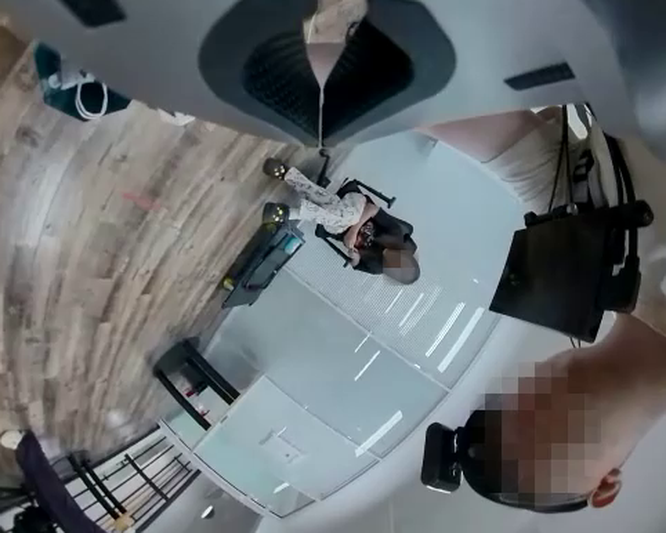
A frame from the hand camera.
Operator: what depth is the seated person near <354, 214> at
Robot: approximately 4.5 feet
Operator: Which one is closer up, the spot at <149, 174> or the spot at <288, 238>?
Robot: the spot at <149, 174>
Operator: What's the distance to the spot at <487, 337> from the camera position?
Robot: approximately 6.6 feet
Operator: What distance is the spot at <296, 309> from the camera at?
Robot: approximately 7.3 feet
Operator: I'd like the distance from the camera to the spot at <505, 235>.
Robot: approximately 6.8 feet
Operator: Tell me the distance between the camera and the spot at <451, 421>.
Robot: approximately 6.5 feet
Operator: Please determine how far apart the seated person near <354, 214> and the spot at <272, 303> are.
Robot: approximately 4.6 feet
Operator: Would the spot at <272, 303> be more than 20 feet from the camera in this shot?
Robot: no
